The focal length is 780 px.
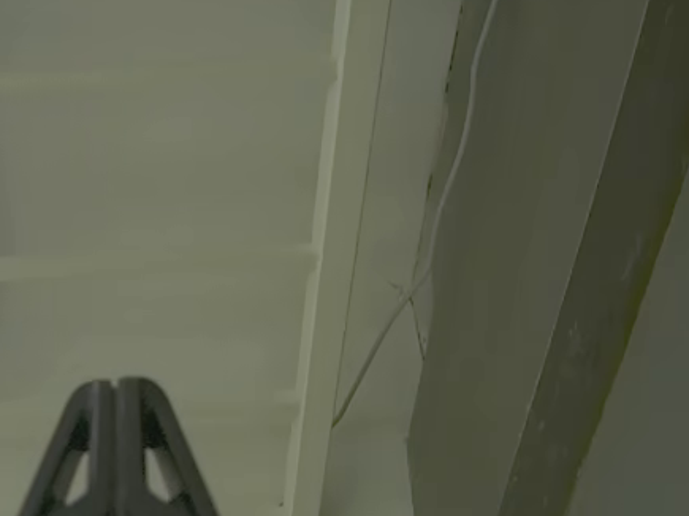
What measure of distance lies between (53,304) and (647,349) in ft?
2.277

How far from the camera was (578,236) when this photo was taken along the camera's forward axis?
75.8 cm

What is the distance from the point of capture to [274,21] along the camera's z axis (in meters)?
0.969

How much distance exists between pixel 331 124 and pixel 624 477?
43.4 centimetres

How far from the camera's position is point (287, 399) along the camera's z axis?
923mm

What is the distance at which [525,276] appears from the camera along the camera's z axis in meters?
0.843

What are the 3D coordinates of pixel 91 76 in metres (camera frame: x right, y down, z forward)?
(-0.229, -0.172, 0.708)

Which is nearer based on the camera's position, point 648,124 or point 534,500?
point 648,124

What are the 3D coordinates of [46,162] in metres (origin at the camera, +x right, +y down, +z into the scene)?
(-0.371, -0.129, 0.955)

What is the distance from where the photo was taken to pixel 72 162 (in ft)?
3.168

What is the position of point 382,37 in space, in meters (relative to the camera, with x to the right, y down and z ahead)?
(0.029, -0.198, 0.764)

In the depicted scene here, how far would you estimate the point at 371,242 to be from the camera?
1.110m

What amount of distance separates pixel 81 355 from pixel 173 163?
11.87 inches

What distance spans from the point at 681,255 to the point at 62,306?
710mm

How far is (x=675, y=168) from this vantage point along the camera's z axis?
2.440 ft

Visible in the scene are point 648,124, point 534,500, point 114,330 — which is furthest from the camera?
point 114,330

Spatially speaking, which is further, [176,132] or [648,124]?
[176,132]

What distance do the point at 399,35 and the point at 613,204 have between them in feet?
1.233

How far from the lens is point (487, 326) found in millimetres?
918

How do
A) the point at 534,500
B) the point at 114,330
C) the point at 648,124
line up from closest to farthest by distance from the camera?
the point at 648,124 → the point at 534,500 → the point at 114,330

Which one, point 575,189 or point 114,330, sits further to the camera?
point 114,330

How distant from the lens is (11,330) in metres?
1.016

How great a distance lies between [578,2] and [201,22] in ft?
1.322
